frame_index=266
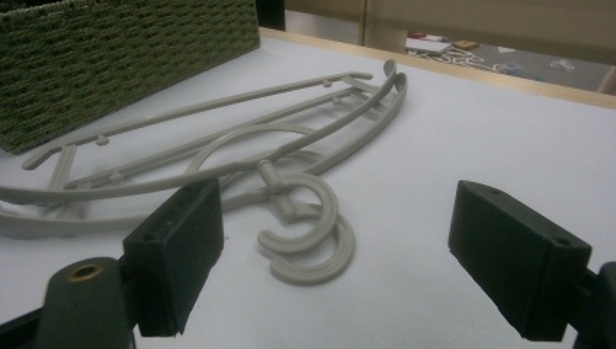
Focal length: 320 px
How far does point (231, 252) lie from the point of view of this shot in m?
approx. 0.214 m

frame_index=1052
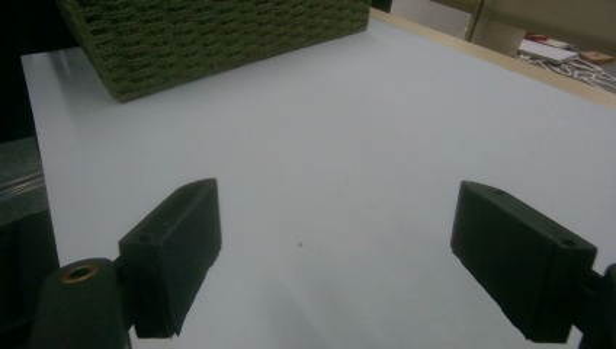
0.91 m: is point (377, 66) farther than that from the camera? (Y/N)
N

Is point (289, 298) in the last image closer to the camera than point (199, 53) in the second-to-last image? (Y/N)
Y

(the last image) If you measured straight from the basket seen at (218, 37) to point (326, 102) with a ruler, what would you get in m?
approx. 0.145 m

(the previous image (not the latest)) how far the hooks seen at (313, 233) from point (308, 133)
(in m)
approx. 0.123 m

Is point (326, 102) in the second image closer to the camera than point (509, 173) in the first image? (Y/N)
N

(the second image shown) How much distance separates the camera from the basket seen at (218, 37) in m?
approx. 0.354 m

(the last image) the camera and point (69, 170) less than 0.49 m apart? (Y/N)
Y

